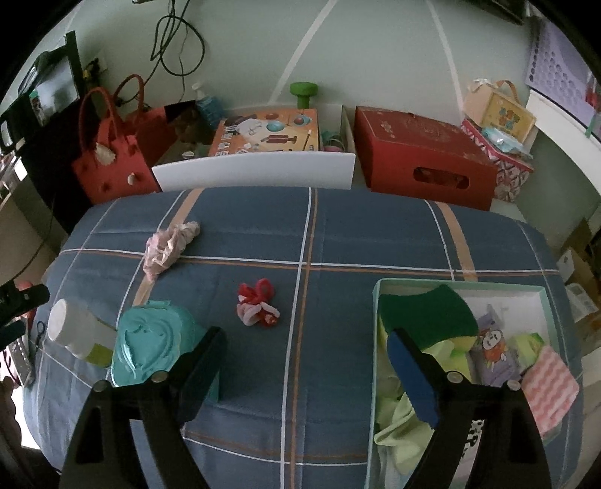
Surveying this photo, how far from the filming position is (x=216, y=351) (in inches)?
3.82

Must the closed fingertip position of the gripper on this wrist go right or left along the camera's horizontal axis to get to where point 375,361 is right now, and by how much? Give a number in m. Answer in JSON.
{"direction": "right", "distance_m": 0.060}

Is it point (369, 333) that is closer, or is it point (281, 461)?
point (281, 461)

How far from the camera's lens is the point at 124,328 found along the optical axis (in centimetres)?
14.3

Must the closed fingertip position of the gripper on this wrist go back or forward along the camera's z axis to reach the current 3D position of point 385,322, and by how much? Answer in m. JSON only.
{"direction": "forward", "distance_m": 0.062}

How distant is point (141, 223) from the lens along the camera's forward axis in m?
0.33

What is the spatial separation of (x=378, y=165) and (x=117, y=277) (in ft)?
1.63

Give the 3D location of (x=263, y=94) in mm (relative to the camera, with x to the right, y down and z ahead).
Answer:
(-112, -479, 511)

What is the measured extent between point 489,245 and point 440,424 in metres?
0.36

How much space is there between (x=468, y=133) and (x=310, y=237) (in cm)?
60.8

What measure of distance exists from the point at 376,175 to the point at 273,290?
0.32m

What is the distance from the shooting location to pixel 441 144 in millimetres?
397

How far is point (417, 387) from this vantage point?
0.242 feet

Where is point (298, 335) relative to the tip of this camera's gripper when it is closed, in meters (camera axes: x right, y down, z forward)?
(-0.007, 0.034, 0.097)

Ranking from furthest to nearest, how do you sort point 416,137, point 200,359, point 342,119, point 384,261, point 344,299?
point 342,119, point 416,137, point 384,261, point 344,299, point 200,359

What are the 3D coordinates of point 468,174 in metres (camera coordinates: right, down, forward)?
(0.369, -0.202, 0.391)

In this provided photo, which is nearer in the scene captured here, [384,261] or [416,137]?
[384,261]

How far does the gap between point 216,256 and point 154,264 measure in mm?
89

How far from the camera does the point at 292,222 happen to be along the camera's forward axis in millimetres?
315

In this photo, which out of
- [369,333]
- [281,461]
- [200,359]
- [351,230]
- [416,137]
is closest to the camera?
[200,359]

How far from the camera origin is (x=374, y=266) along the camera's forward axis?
10.70 inches

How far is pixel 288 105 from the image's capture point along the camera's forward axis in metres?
0.54

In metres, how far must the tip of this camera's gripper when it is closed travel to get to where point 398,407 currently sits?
0.11

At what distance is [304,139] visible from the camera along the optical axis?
1.347 ft

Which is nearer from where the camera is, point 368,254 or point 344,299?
point 344,299

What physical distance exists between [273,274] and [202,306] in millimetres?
92

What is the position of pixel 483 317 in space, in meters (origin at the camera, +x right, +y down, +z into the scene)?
(0.205, 0.059, 0.200)
